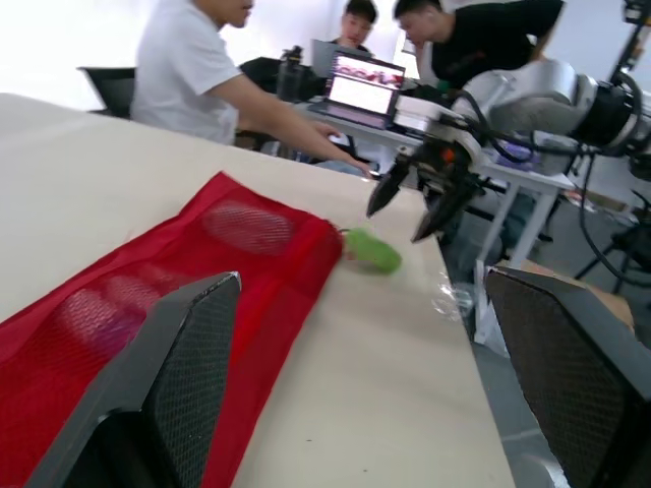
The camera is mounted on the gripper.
<question>Report the depth difference of the surface at (x=413, y=391) with respect to the surface at (x=576, y=435). In centimetres, please. Leave out the unit.</question>
<answer>22.2</answer>
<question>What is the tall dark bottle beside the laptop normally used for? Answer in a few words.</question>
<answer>holding drinks</answer>
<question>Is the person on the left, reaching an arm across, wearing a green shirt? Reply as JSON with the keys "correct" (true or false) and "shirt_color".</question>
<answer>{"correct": false, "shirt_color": "white"}</answer>
<question>What's the distance to the open laptop @ (x=360, y=85) from the camera position? In centimetres, please. Leave out the unit.</question>
<answer>140.4</answer>
<question>what is distance of the surface at (x=56, y=355) to the camera
In centimetres, please. Leave out the unit.</question>
<answer>23.0</answer>
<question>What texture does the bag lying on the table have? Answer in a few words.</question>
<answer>fine mesh in parts</answer>
